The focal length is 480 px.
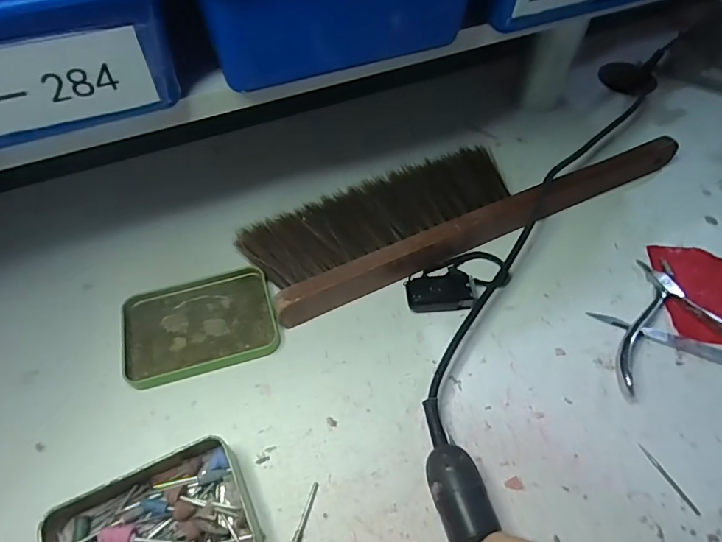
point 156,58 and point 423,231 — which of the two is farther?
point 423,231

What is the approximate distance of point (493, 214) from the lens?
35.1 cm

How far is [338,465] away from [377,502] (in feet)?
0.097

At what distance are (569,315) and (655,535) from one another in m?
0.136

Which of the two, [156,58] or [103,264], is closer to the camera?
[156,58]

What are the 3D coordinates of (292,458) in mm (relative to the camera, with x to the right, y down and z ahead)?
(-40, 108, 275)

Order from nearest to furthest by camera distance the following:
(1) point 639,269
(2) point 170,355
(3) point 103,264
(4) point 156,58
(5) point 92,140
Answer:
(4) point 156,58
(5) point 92,140
(2) point 170,355
(1) point 639,269
(3) point 103,264

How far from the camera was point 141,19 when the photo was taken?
0.202m

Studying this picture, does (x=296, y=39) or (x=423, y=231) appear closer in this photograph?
(x=296, y=39)

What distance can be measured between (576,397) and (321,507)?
167mm

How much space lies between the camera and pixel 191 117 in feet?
0.848

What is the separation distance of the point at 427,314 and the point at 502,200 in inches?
4.25

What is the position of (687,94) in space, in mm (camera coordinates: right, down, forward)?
(332, -180, 483)

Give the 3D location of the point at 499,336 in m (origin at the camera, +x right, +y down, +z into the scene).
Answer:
(0.094, 0.044, 0.322)

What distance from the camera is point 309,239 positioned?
1.130ft

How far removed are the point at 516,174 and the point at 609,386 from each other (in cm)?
20.1

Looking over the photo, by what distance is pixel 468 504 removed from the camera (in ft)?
0.788

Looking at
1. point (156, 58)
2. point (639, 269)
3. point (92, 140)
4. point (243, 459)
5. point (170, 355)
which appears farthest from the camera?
point (639, 269)

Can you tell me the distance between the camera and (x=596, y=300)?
341 mm

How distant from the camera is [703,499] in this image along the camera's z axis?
0.262 m

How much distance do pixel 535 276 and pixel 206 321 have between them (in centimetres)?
23.9

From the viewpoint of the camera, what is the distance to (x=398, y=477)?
26.9cm

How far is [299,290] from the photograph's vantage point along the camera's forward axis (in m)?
0.310
